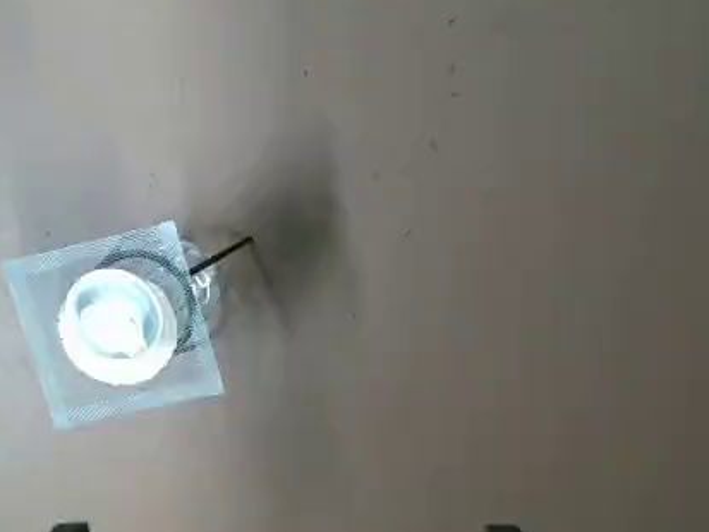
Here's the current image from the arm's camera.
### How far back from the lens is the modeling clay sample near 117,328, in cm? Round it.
The camera is 45 cm from the modeling clay sample near 117,328.

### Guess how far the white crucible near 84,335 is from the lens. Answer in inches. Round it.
18 in from the camera.

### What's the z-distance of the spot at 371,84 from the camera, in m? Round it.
The depth is 0.55 m.

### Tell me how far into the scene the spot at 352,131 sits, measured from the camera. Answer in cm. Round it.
Estimated at 56 cm.

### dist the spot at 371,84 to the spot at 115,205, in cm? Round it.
approx 24 cm

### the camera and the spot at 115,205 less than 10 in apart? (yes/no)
no

